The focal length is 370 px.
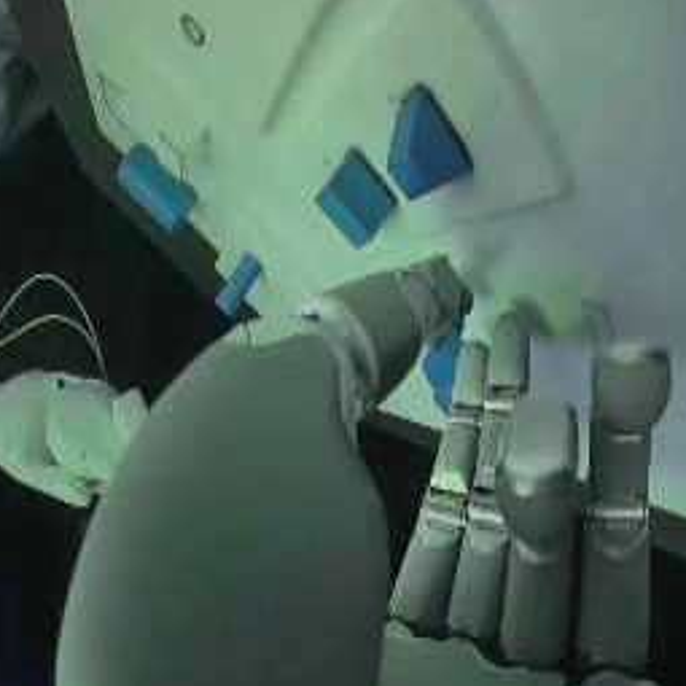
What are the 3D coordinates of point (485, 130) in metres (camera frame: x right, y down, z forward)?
(0.035, -0.045, 0.086)

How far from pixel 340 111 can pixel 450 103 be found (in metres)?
0.041

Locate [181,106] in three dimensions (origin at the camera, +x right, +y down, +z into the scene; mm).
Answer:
(-86, -104, 177)

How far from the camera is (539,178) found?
8.5cm

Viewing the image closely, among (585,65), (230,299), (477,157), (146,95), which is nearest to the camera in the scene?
(585,65)

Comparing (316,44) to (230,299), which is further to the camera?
(230,299)

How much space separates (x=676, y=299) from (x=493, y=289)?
6.8 centimetres

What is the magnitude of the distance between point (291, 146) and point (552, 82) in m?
0.107

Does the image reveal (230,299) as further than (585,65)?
Yes

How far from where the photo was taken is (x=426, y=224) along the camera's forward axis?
126mm

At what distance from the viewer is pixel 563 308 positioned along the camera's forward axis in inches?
4.58

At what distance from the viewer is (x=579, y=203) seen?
8.5cm

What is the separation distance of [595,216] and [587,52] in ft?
0.125

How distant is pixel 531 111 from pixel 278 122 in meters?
0.100

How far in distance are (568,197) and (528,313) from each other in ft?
0.168

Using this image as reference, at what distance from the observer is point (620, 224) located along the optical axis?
0.080m

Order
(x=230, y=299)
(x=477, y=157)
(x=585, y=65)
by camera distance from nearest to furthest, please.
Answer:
(x=585, y=65)
(x=477, y=157)
(x=230, y=299)

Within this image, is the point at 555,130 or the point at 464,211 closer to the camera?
the point at 555,130

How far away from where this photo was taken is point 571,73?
2.51 inches

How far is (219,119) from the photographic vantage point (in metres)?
0.171

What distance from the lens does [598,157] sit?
73 mm

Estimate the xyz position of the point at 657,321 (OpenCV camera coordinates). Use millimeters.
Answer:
(96, -10, 88)

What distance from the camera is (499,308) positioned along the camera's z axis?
14.1cm
